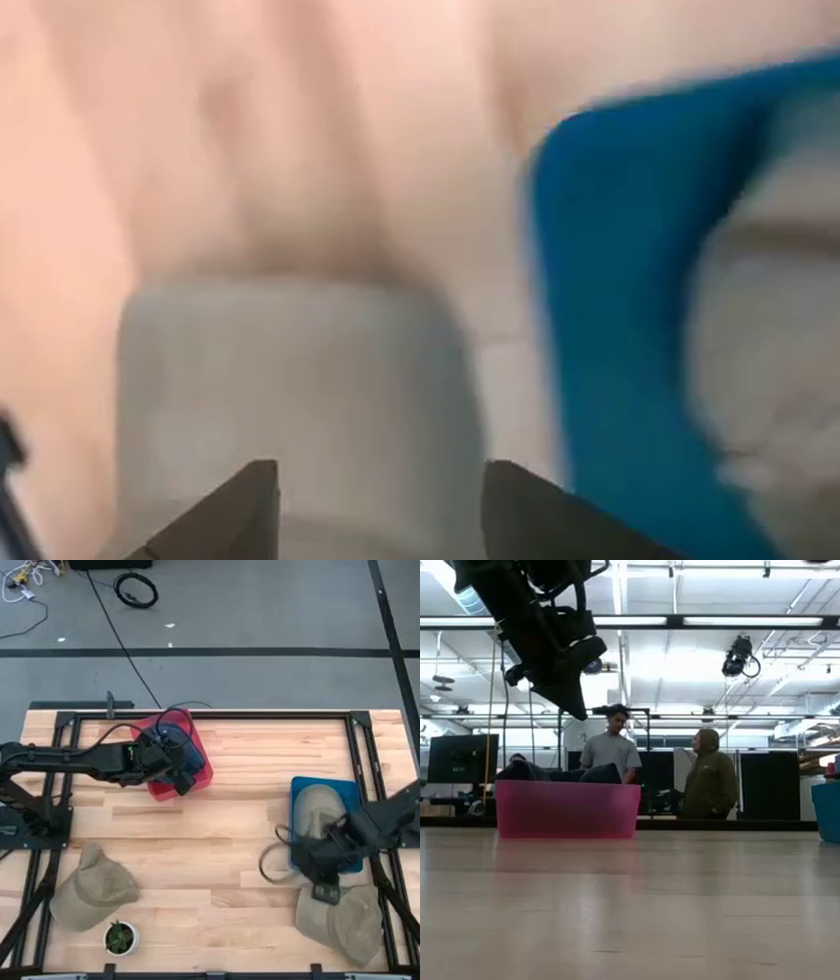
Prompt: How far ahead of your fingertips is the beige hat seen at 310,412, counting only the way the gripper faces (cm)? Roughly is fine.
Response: 12

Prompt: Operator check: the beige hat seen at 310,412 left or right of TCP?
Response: left

